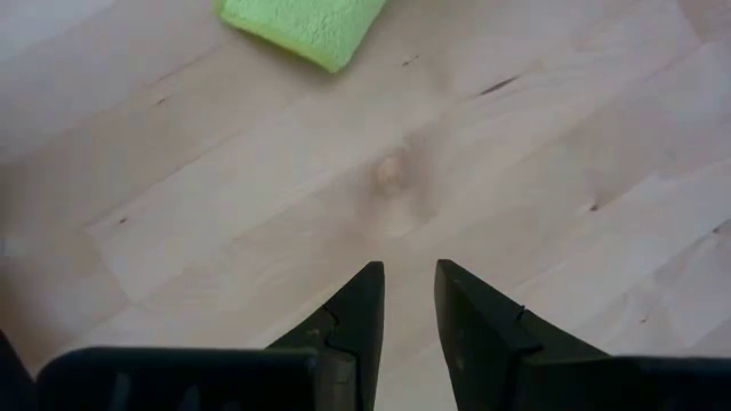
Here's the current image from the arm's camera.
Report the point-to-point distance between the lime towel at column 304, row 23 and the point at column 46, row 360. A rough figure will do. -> 209 mm
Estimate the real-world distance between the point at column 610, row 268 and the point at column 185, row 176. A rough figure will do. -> 234 mm
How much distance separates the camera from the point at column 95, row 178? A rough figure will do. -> 179 mm
